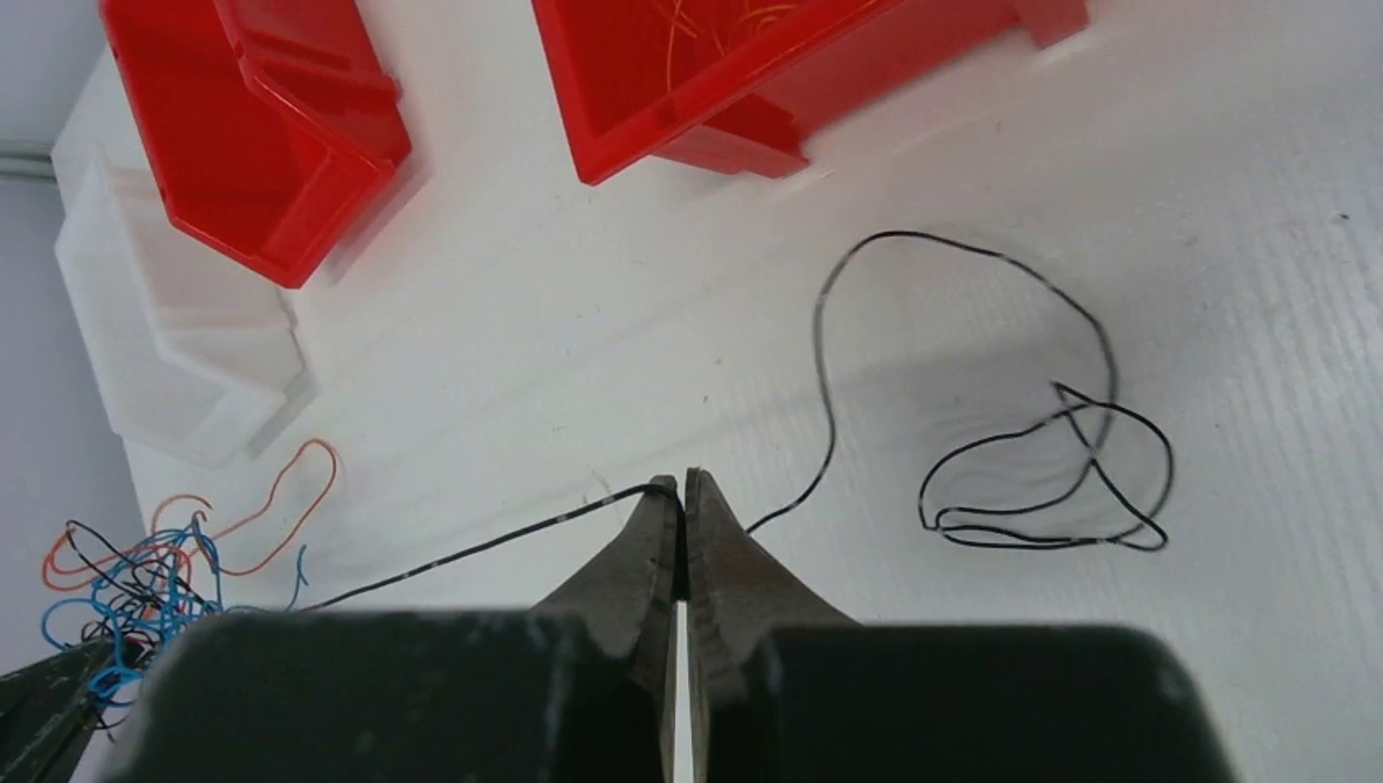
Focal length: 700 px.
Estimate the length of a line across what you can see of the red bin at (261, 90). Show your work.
Actual size ≈ 14.1 cm
Edges: (150, 160), (392, 80)
Size in pixels = √((392 − 150)² + (160 − 80)²) = 255 px
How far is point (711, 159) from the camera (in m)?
0.227
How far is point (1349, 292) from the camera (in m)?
0.174
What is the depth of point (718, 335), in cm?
27.9
